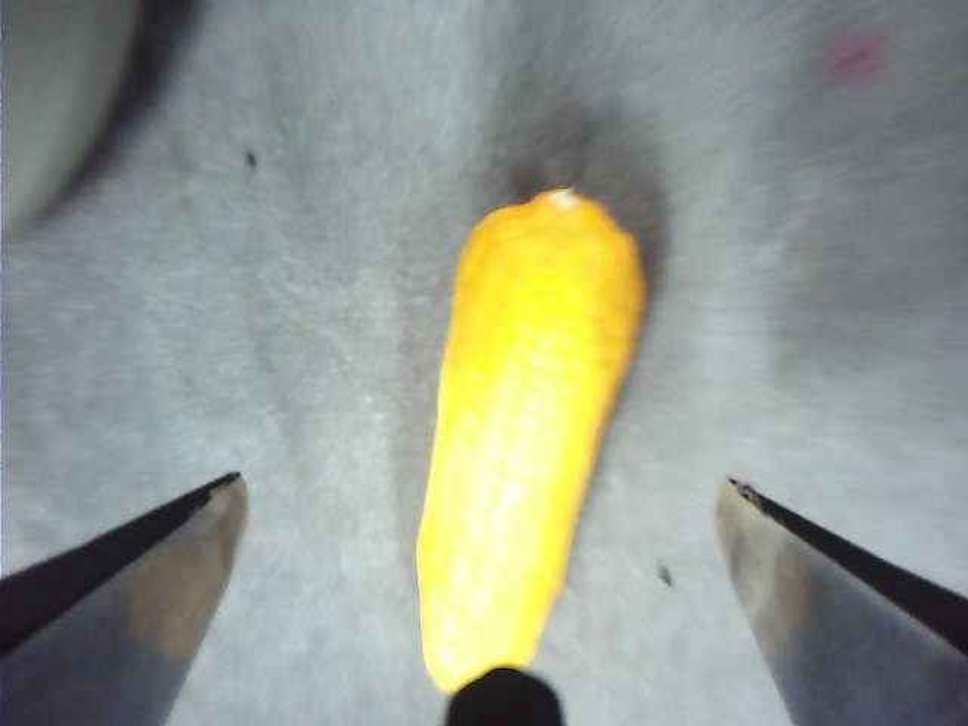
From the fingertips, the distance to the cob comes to 3cm.
